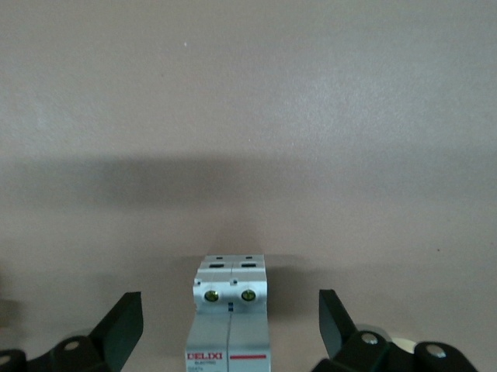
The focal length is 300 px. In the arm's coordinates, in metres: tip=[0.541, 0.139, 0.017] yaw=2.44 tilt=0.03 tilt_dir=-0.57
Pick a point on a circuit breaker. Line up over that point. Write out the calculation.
Circuit breaker: pixel (230, 322)
Going straight down, the gripper lands at: (230, 296)
Gap right in the image: about 0.001 m
Gap up in the image: about -0.002 m
Image right, in the arm's axes = (cos(yaw), sin(yaw)) = (cos(2.44), sin(2.44)) = (-0.764, 0.645)
Image up, in the arm's axes = (-sin(yaw), cos(yaw)) = (-0.645, -0.764)
Move = gap right * image right + gap up * image up = 0.001 * (-0.764, 0.645) + (-0.002) * (-0.645, -0.764) = (0.001, 0.002) m
Goal = tip + move = (0.541, 0.139) + (0.001, 0.002) = (0.542, 0.141) m
Length of the move = sqrt(0.001^2 + 0.002^2) = 0.002 m
Lined up already (within 0.02 m)? 0.002 < 0.02, so yes
